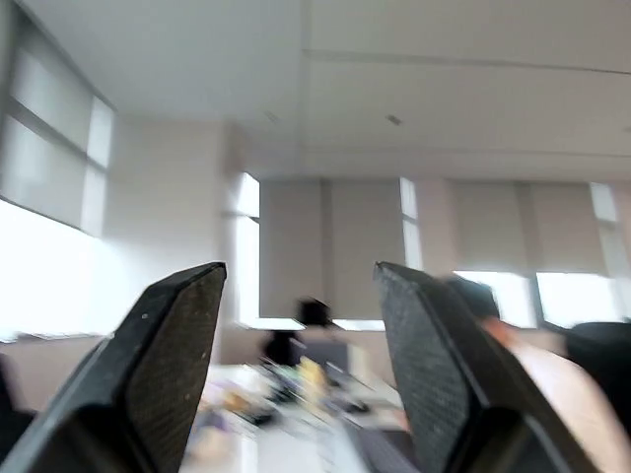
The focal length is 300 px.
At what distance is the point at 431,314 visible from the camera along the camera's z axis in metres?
0.065

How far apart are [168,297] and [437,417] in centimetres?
6.4

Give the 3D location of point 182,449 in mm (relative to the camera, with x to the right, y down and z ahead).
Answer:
(-30, 47, 72)

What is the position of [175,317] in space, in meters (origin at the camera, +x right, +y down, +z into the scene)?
(-0.030, 0.015, 0.068)

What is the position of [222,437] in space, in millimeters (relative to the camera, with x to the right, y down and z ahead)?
(-230, 496, 811)

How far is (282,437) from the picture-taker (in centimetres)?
90.9

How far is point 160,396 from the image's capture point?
2.50 inches

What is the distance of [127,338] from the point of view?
2.40 inches

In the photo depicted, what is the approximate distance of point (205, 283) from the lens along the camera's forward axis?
8.5 cm

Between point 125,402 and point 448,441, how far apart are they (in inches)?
2.40

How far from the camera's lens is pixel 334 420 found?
102.2cm

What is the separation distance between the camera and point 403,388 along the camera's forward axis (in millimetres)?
79

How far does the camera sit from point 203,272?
0.086 meters

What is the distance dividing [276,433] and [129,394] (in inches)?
40.53

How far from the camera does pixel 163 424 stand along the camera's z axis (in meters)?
0.064
